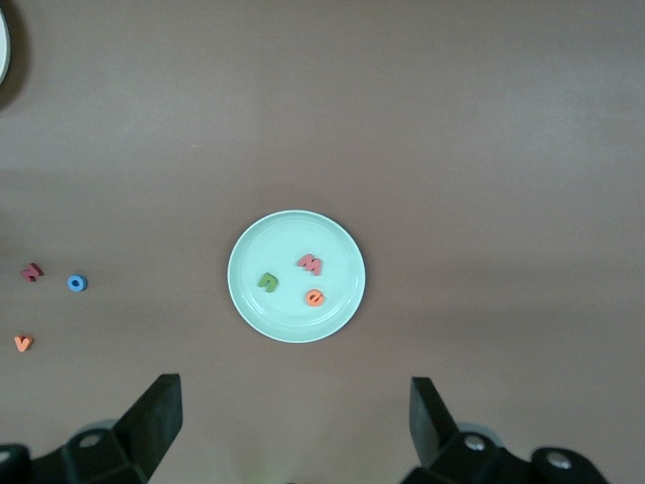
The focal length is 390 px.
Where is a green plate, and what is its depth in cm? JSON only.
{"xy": [242, 291], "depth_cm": 58.0}
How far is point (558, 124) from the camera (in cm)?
54.0
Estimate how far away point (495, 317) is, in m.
0.590
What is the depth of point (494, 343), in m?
0.597
